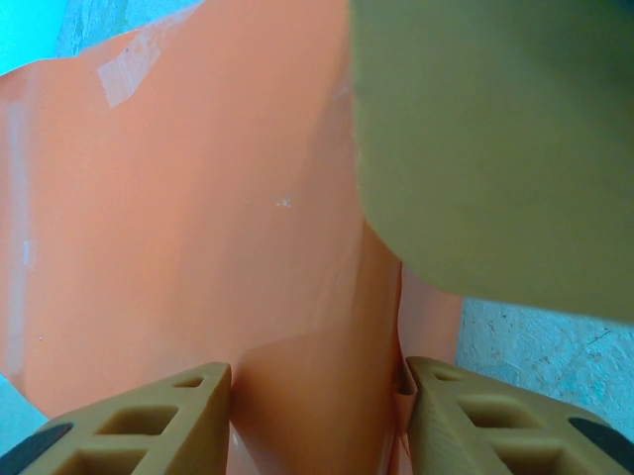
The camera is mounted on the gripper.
Question: How far from the orange paper at x=198, y=228 is the point at x=172, y=181?
Answer: 1.9 cm.

Question: How much extra distance from the camera does the orange paper at x=198, y=228 have compared with the point at x=299, y=399?
Answer: 2.4 cm.

Question: Can you estimate how far the point at x=346, y=366 is from the point at x=24, y=319?
Answer: 15.4 cm.

Question: How far does the point at x=65, y=126 sit from the point at x=299, y=399?
Answer: 14.2 cm.

Question: Report the depth value at the point at x=24, y=319.
Answer: 16.1 cm.

Question: For this image, is the point at x=477, y=371 less than 6 cm away from the camera?
Answer: Nope.

Question: Depth comparison between the point at x=139, y=382 and the point at x=346, y=366: which is farther?
Answer: The point at x=139, y=382.

Question: Estimate the distance between the camera and the point at x=65, y=126.
Answer: 15.1 cm.

